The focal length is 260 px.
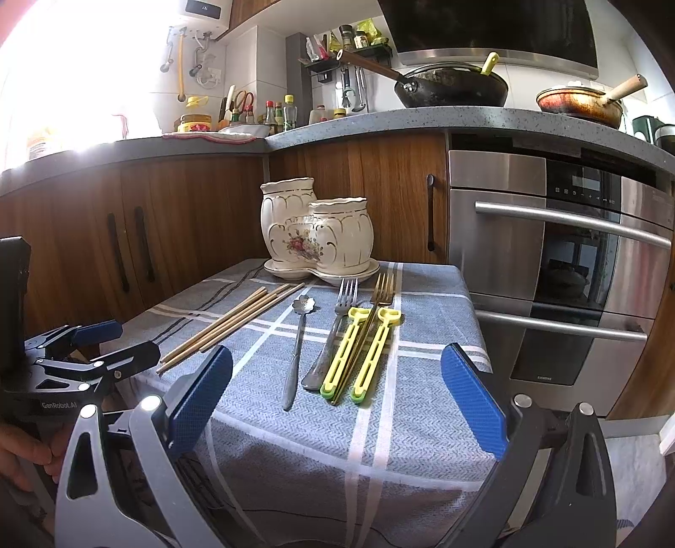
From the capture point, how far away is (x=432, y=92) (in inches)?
20.68

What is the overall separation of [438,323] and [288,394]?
0.168 meters

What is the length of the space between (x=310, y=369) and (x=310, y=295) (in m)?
0.159

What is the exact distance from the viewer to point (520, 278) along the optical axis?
1.398 ft

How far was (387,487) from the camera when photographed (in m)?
0.109

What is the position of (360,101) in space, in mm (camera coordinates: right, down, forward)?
(118, -774, 960)

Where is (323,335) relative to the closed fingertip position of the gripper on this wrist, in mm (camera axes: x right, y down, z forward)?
(-12, 22, 125)

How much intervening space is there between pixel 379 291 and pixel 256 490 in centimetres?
27.6

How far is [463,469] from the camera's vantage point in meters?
0.103

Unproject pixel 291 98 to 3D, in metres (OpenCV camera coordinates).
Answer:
(-0.171, -0.707, 0.850)

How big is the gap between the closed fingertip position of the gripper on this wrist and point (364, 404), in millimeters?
65

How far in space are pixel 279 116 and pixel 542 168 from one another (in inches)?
37.18

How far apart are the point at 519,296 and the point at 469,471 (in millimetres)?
459

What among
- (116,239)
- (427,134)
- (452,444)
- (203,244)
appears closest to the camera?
(452,444)

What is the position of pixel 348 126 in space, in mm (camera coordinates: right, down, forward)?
(30, -320, 490)

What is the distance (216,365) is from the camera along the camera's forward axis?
0.301 feet

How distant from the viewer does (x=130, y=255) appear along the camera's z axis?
0.391 meters

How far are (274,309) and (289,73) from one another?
1.295 m

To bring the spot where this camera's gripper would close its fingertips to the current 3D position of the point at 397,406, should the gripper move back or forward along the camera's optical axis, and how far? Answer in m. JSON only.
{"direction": "forward", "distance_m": 0.029}

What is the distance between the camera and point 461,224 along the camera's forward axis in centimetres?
46.4

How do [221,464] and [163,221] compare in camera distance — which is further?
[163,221]

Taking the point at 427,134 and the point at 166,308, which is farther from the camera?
the point at 427,134

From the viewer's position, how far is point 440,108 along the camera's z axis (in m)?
0.382

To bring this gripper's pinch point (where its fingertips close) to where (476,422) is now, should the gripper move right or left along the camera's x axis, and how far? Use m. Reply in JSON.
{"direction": "right", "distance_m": 0.049}

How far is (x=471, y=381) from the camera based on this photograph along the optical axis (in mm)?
80

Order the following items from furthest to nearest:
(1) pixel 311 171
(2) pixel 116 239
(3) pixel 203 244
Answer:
(1) pixel 311 171, (3) pixel 203 244, (2) pixel 116 239
